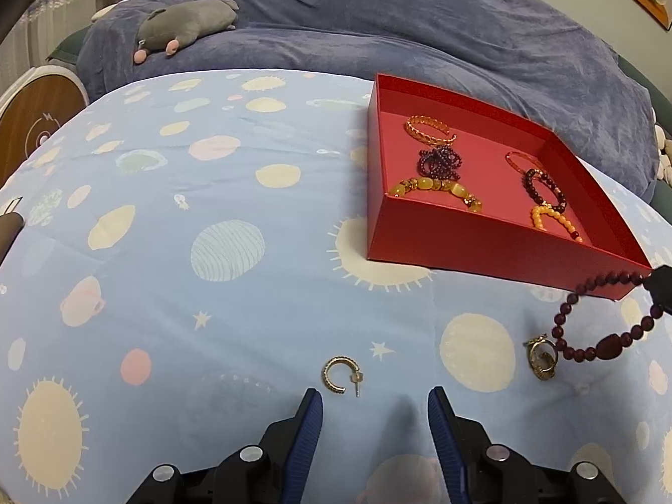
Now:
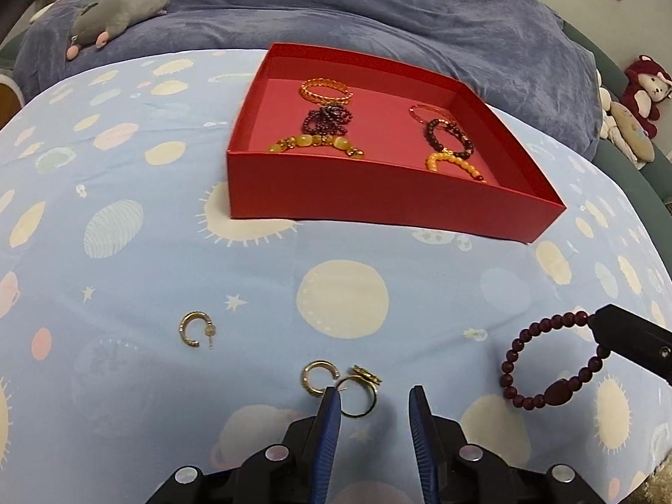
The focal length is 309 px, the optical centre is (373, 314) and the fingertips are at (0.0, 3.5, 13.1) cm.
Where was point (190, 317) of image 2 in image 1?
[335, 362]
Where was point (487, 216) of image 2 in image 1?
[591, 278]
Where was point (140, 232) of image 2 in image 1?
[262, 260]
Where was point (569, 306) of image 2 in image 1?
[647, 360]
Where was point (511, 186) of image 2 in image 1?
[604, 246]
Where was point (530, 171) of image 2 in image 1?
[622, 232]
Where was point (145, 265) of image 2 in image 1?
[274, 298]
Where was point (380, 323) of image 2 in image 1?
[510, 378]
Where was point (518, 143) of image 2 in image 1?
[609, 201]
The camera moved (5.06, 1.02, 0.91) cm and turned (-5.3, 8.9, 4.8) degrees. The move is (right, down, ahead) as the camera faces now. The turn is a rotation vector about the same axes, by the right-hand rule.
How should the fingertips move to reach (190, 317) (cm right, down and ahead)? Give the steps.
Same point in image 1: (335, 362)
Lens distortion: too large to triangulate
Depth ≈ 13.3 cm
Right of the camera ≈ -9.0 cm
Down from the camera ≈ 0.1 cm
Offset = (right, down, depth) − fingertips = (-9.0, 0.1, 13.3) − (0.0, 3.5, 13.1) = (-9.0, -3.4, 0.2) cm
Between the fingers? no
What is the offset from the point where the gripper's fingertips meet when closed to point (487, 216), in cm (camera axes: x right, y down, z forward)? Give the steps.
Same point in image 1: (591, 278)
Lens distortion: too large to triangulate
Depth ≈ 20.3 cm
Right of the camera ≈ 8.1 cm
Down from the camera ≈ -7.0 cm
Offset = (right, down, depth) − fingertips = (8.1, -7.0, 20.3) − (0.0, 3.5, 13.1) = (8.1, -10.5, 7.2) cm
Between the fingers? no
